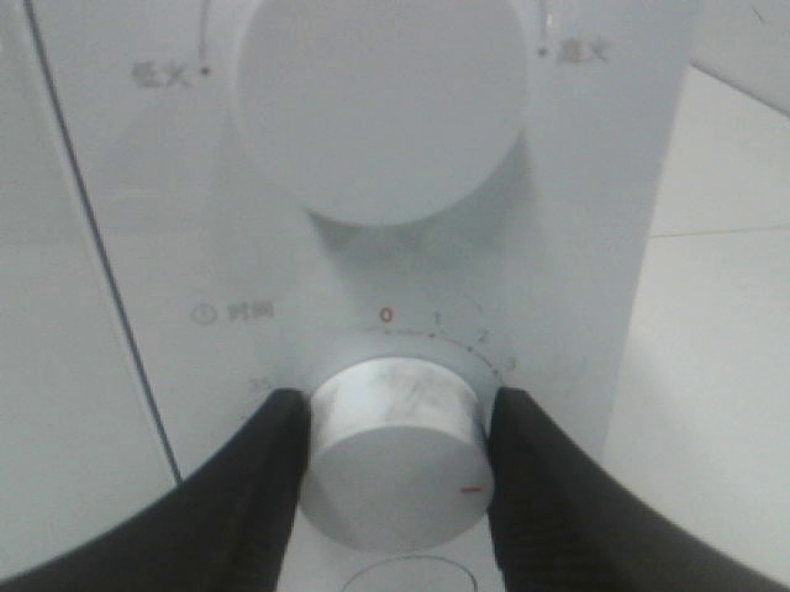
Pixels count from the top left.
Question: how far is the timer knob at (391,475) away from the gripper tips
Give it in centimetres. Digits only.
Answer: 1.4

